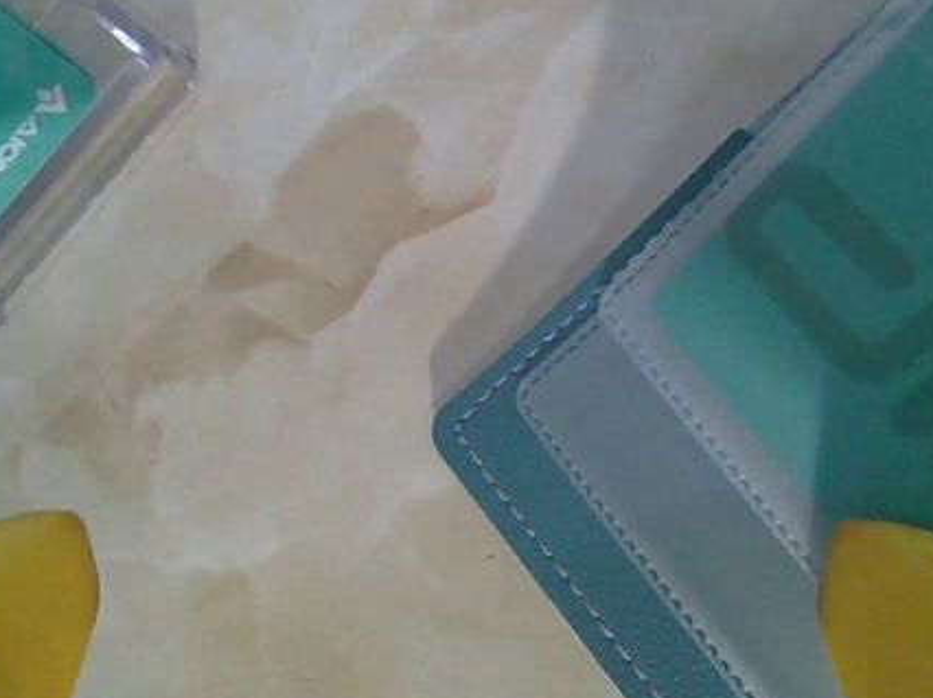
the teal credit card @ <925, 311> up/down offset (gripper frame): 25 millimetres up.
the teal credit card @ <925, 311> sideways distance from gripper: 51 millimetres to the right.
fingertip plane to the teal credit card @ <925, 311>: 12 millimetres.
